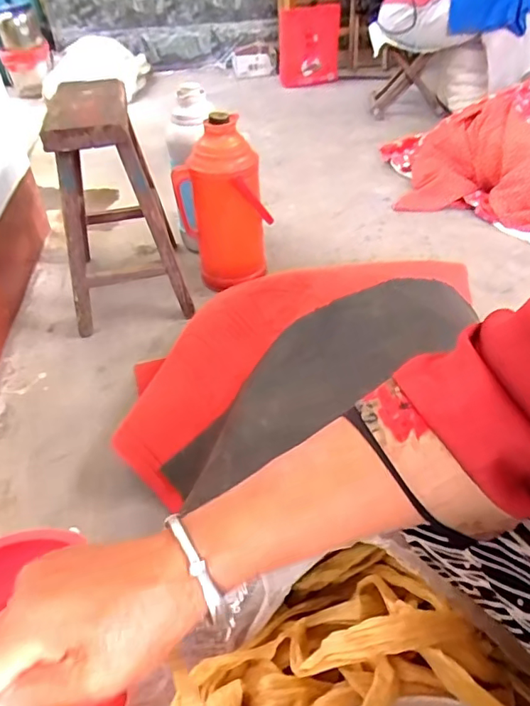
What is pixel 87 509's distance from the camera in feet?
2.71

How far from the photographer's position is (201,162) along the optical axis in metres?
1.08

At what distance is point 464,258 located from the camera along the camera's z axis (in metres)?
1.35

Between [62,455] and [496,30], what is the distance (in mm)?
2168

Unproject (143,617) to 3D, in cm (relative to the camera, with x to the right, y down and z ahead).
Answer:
(-5.5, 12.0, 24.0)

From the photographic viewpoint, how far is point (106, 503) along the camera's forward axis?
83.7 centimetres

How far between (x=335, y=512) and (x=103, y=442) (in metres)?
0.75

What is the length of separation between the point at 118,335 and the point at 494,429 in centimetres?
99.7

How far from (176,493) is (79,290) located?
544 mm

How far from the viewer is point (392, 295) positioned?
82.6 centimetres

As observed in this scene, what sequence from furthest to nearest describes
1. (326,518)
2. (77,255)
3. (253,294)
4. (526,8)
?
1. (526,8)
2. (77,255)
3. (253,294)
4. (326,518)

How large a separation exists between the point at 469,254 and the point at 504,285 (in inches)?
5.77

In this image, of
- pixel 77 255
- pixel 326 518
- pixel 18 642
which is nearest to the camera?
pixel 18 642

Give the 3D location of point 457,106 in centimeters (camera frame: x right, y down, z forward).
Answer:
(83.9, -107.4, 229.9)

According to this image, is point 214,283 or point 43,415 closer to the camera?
point 43,415

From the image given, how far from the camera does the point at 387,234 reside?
1478mm

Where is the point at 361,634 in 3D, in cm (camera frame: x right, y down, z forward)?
(7.2, 21.0, 39.3)

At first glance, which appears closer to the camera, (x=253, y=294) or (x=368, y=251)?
(x=253, y=294)

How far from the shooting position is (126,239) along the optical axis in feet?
4.67

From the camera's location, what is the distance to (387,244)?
1.45 metres

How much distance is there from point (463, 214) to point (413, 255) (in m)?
0.26

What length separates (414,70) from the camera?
2.25 metres

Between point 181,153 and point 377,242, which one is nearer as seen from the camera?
point 181,153
